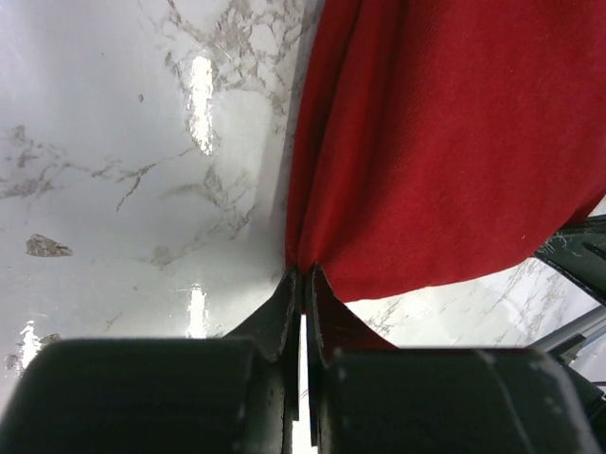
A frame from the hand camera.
How much is the distance from the spot at <166, 200> to the cloth at <426, 142> in millimetres? No need to be exact. Leave out the unit.
93
What is the distance between the camera and the cloth at <426, 142> in millimetres? No need to be exact. Leave out the unit.
136
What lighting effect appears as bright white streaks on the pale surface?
Glossy reflections of light.
Camera distance of the spot at <95, 252> in millimetres? No need to be exact. Leave out the unit.
108
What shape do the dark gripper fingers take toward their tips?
They taper to narrow points.
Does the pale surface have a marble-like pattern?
Yes, with grey veining.
